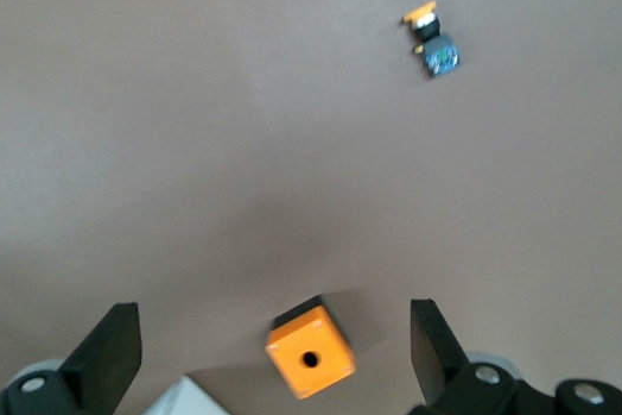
> What side-to-side motion aligns the claw with the orange box at pixel x=306, y=345?
right by 0.016 m
> Please report the distance between the fingertips and the metal bolt at pixel x=585, y=390.
0.098 m
> If the gripper moves 0.7 m in the direction it points, is it still short of the orange box at pixel x=306, y=345, or not? True or false?
false
> In the image seen by the wrist camera, must the arm shift upward or downward to aim at the orange box at pixel x=306, y=345?
down
